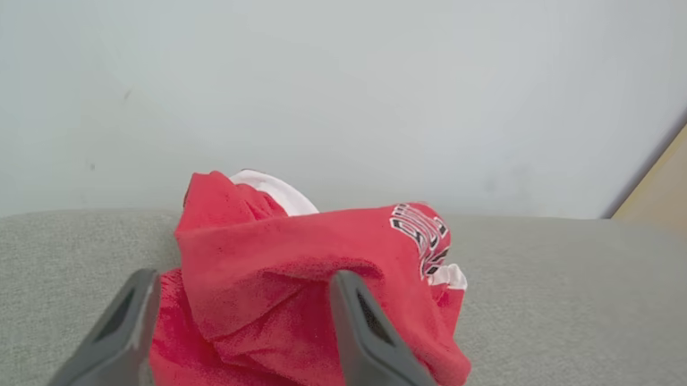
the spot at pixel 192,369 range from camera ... 16.1 cm.
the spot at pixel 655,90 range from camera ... 96.6 cm.
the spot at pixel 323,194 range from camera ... 71.6 cm.
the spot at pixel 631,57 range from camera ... 90.7 cm.
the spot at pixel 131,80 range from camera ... 47.7 cm.
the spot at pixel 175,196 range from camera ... 57.8 cm.
